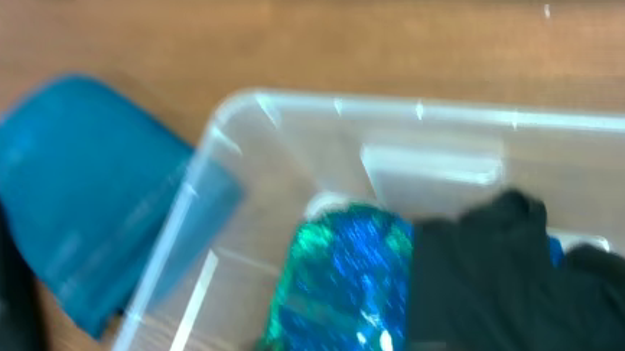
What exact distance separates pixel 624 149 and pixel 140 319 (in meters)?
0.272

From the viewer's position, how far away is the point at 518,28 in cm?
41.4

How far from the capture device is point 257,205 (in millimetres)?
354

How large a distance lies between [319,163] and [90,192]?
0.818ft

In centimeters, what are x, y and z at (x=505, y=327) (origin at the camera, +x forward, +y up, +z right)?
(23.7, -8.0, 10.2)

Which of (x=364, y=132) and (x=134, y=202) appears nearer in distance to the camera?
(x=364, y=132)

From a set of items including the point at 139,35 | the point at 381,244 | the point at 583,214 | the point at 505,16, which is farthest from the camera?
the point at 139,35

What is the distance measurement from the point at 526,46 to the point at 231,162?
276mm

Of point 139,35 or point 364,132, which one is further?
point 139,35

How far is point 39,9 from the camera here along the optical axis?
798 millimetres

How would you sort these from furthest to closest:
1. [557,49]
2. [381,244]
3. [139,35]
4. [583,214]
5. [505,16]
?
1. [139,35]
2. [505,16]
3. [557,49]
4. [583,214]
5. [381,244]

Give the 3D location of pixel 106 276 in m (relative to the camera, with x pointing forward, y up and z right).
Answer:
(0.416, -0.088, -0.178)

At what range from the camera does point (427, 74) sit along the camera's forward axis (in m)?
0.432

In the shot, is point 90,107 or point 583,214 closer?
point 583,214

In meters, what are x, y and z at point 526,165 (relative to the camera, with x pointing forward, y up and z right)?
(0.254, 0.006, 0.120)

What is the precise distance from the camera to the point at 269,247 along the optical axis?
1.245 ft

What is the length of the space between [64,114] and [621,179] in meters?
0.524

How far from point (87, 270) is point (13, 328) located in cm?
9.8

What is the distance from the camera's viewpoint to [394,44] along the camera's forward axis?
0.464 metres

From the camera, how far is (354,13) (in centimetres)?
50.7

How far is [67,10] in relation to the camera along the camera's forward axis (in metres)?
0.761

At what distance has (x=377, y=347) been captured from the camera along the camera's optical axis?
0.225 meters

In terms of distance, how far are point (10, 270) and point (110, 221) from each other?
0.132m
